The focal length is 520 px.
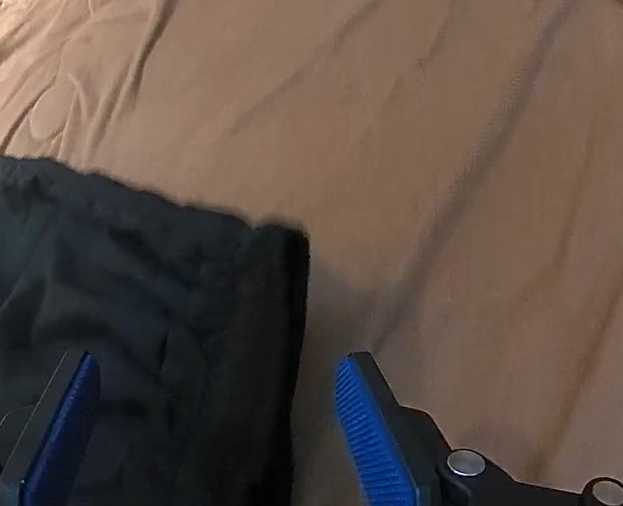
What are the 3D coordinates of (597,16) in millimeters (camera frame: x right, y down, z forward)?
(160, -121, 235)

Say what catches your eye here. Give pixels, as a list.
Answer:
- soft folded fabric pants [137,403]

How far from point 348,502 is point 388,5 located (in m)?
0.28

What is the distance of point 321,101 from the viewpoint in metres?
0.29

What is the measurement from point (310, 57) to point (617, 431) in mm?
265

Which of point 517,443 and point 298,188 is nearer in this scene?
point 517,443

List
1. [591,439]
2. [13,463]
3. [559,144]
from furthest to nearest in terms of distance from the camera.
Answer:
1. [559,144]
2. [591,439]
3. [13,463]

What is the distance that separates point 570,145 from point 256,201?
0.529 feet

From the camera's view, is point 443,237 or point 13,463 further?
point 443,237

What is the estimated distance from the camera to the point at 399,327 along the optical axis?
0.687ft

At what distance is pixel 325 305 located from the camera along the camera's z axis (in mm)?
229

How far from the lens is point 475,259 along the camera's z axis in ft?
0.69

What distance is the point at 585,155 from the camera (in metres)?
0.21

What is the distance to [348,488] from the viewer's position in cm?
18.3

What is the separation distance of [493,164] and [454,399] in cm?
10.5

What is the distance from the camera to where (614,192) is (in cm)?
19.3

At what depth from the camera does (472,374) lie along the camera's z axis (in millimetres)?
186

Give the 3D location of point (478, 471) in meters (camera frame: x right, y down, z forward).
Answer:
(0.029, 0.036, 0.080)
